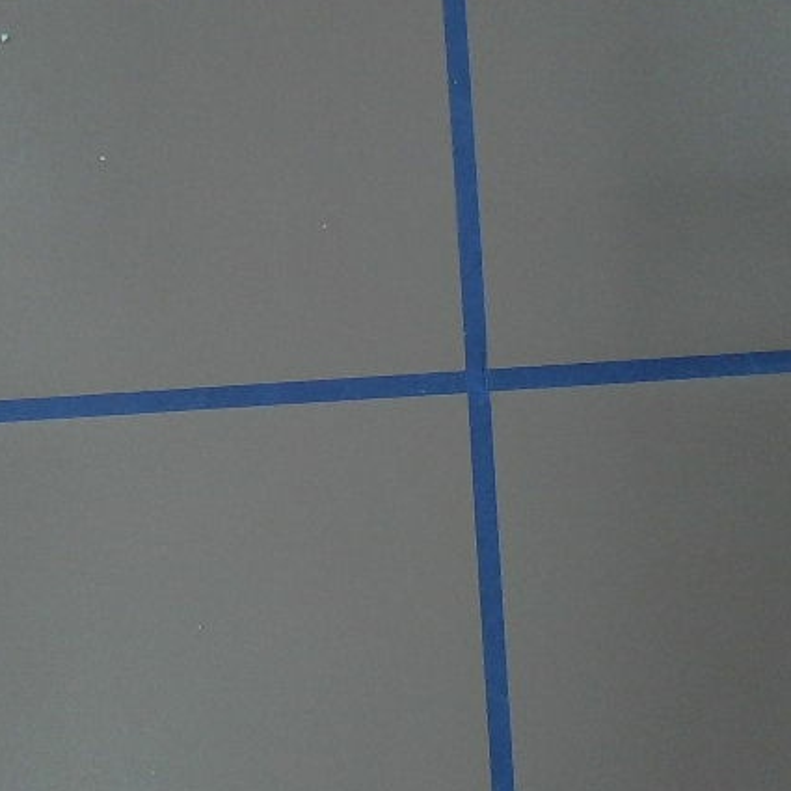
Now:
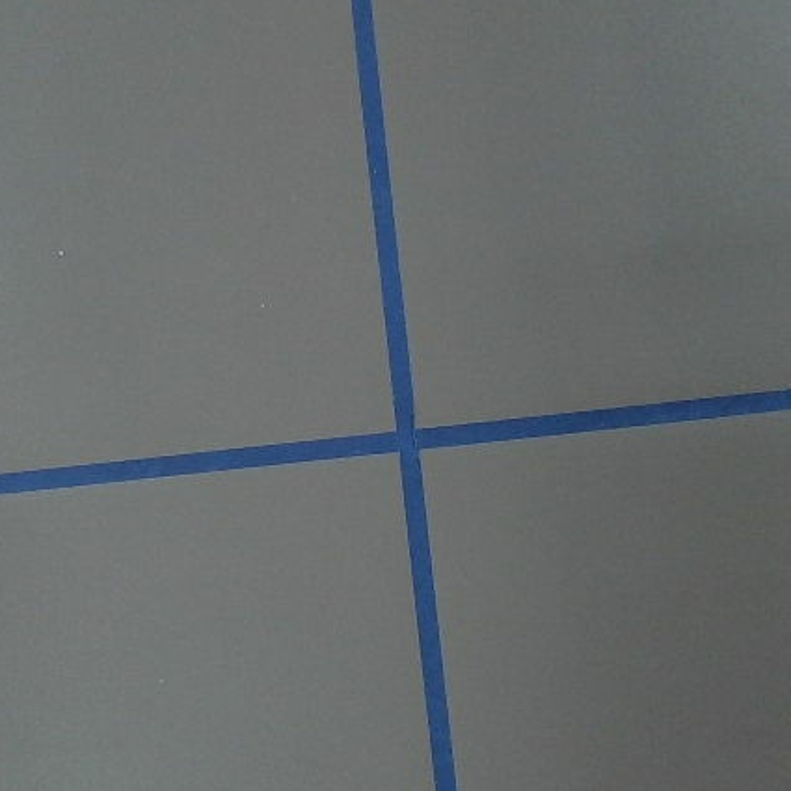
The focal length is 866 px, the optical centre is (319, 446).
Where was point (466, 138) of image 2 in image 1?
[558, 49]
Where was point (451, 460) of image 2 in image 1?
[524, 404]
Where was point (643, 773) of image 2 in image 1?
[713, 748]
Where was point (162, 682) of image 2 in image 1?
[200, 630]
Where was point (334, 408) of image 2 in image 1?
[398, 342]
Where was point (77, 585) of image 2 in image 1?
[110, 523]
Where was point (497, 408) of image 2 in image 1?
[577, 350]
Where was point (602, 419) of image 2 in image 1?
[691, 367]
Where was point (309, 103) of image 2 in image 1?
[386, 1]
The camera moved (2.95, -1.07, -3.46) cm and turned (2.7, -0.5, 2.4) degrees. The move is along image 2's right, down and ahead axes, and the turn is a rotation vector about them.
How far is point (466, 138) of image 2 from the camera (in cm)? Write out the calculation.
In image 1: (558, 49)
Lens distortion: small
With the camera's turn undone = (558, 49) rotated by (-2.7, 0.5, -2.4) degrees = (545, 87)
Disparity in x = 545 - 466 = 79 px
Pixels from centre = 545 - 319 = 226 px
Depth = (focal length * move right - pixels from centre * move ahead) / disparity = (866 * 2.95 - 226 * (-3.46)) / 79 = (2554.7 - (-781.96)) / 79 = 3336.66 / 79 = 42.2 cm
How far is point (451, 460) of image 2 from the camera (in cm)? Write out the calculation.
In image 1: (524, 404)
Lens distortion: small
With the camera's turn undone = (524, 404) rotated by (-2.7, 0.5, -2.4) degrees = (531, 436)
Disparity in x = 531 - 451 = 80 px
Pixels from centre = 531 - 319 = 212 px
Depth = (focal length * move right - pixels from centre * move ahead) / disparity = (866 * 2.95 - 212 * (-3.46)) / 80 = (2554.7 - (-733.52)) / 80 = 3288.22 / 80 = 41.1 cm
